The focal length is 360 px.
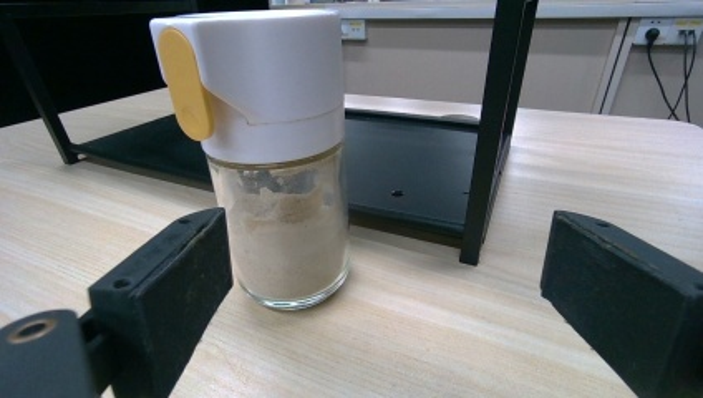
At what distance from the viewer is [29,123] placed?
479 mm

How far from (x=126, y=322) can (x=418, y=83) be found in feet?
5.485

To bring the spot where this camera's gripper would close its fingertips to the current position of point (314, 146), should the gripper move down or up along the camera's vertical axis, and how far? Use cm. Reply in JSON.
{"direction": "up", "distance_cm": 2.8}

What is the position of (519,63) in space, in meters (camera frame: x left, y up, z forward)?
(-0.148, 0.119, 0.312)

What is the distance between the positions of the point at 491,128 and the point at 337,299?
0.387 feet

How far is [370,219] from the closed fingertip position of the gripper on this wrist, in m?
0.127

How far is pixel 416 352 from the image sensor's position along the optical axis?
0.537 ft

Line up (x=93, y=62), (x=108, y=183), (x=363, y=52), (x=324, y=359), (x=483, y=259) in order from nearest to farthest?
1. (x=324, y=359)
2. (x=483, y=259)
3. (x=108, y=183)
4. (x=93, y=62)
5. (x=363, y=52)

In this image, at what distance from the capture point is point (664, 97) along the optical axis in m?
1.254

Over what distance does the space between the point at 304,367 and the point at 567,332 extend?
4.96 inches

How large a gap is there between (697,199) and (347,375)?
31.2 centimetres

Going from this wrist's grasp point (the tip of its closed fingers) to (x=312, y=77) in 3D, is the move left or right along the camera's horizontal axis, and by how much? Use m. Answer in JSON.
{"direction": "left", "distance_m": 0.022}

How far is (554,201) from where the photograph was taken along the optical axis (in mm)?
279

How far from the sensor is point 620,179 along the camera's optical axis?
1.018 ft

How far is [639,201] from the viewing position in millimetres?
278

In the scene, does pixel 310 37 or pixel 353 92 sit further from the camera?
pixel 353 92

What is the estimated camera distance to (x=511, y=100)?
0.328 m

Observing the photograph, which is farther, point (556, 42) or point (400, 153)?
point (556, 42)

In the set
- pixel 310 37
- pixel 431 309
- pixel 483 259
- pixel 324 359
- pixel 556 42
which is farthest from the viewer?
pixel 556 42

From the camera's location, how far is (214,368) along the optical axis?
15.8cm

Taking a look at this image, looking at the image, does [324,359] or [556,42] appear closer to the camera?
[324,359]

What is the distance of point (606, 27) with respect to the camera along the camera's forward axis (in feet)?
4.033

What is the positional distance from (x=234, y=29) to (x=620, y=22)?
5.101ft

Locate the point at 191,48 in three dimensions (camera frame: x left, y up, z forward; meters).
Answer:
(0.045, 0.043, 0.102)

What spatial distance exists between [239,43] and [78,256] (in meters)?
0.206

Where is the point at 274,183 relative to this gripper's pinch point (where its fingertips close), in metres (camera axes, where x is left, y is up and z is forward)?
(0.038, 0.015, 0.026)

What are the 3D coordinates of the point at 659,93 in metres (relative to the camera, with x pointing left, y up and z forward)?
(-1.087, 0.376, 1.258)
